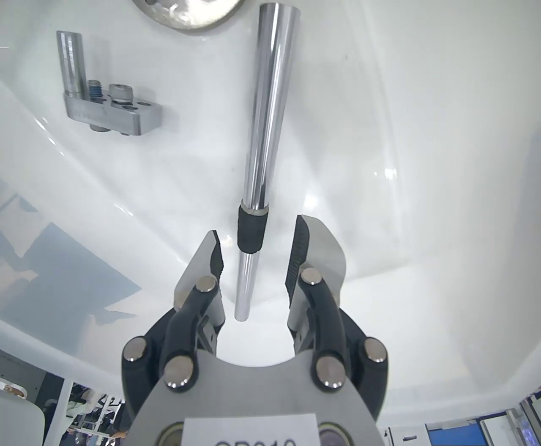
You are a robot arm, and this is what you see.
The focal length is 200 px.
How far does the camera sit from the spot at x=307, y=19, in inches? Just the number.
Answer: 3.6
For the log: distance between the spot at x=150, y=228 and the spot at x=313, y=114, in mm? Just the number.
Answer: 159
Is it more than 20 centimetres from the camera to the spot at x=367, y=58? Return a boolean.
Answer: false
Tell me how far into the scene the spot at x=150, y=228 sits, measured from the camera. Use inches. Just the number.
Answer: 7.0
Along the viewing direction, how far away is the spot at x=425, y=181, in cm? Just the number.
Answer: 13.7
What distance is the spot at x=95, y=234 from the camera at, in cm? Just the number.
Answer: 17.8
